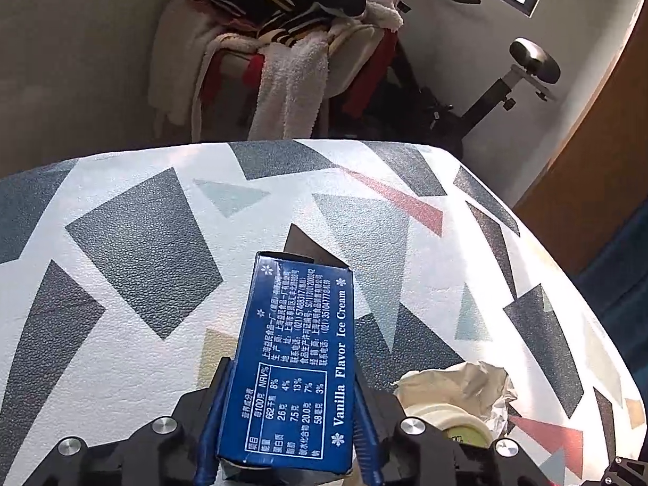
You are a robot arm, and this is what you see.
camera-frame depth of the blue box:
0.097 m
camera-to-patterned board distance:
0.160 m
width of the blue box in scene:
0.039 m
